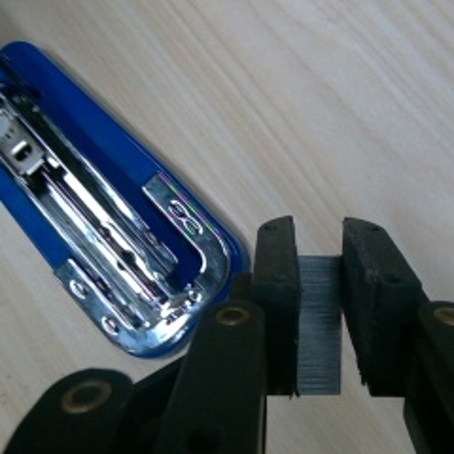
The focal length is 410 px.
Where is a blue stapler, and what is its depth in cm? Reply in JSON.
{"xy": [146, 258], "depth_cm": 14.4}
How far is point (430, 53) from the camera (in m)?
0.162
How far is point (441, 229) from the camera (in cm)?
15.4
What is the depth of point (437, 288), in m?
0.152
